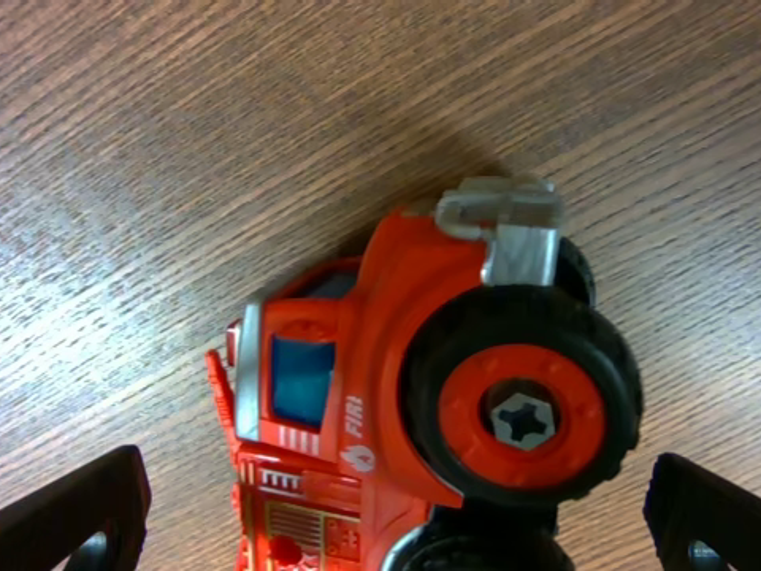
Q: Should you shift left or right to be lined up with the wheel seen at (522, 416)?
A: Right
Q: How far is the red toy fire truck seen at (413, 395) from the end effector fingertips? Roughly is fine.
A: About 3 centimeters
